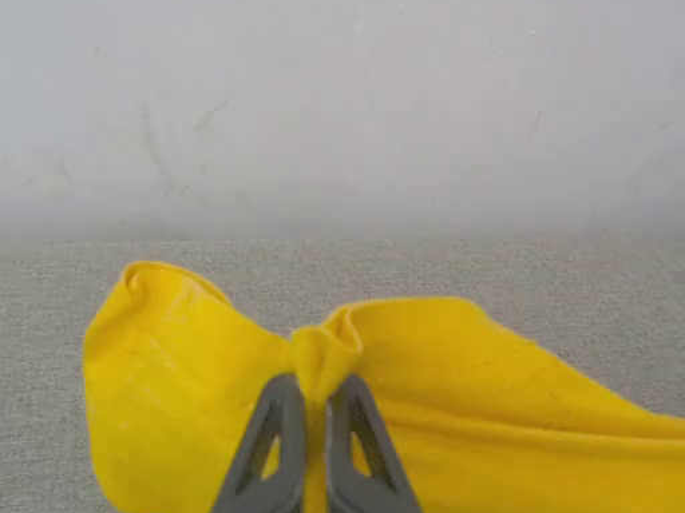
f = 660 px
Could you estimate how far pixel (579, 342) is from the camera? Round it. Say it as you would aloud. thirteen inches
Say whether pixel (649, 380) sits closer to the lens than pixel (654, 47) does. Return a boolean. true
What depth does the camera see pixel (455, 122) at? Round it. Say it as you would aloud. eighteen inches
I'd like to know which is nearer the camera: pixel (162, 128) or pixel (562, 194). pixel (162, 128)
